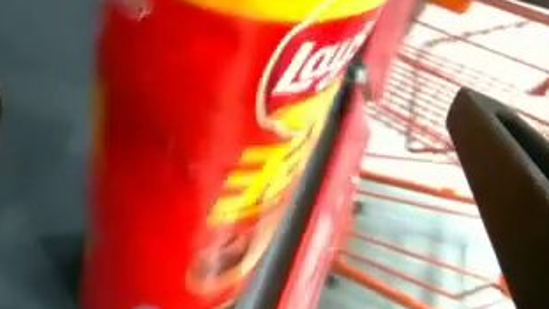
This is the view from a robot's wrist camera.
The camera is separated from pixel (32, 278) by 23 cm.
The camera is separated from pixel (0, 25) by 32 cm.
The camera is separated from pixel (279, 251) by 28 cm.
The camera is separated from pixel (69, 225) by 25 cm.
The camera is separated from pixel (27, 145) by 27 cm.
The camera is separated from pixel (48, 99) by 29 cm.
